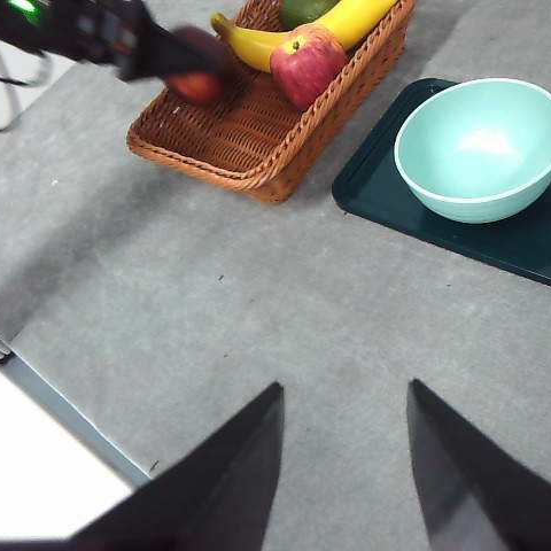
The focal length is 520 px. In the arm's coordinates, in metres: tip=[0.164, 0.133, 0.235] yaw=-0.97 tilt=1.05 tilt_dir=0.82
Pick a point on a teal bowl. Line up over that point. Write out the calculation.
Teal bowl: pixel (480, 148)
Spot straight below the gripper: (474, 550)
Offset right in the image: about 0.048 m
Offset up in the image: about 0.285 m
Image right, in the arm's axes = (cos(yaw), sin(yaw)) = (cos(-0.97), sin(-0.97)) = (0.565, -0.825)
Image up, in the arm's axes = (-sin(yaw), cos(yaw)) = (0.825, 0.565)
Move = offset right * image right + offset up * image up = 0.048 * (0.565, -0.825) + 0.285 * (0.825, 0.565) = (0.262, 0.121) m
Goal = tip + move = (0.164, 0.133) + (0.262, 0.121) = (0.426, 0.254) m
Length of the move = sqrt(0.262^2 + 0.121^2) = 0.289 m
Lined up before the move (within 0.02 m)? 0.289 >= 0.02, so no
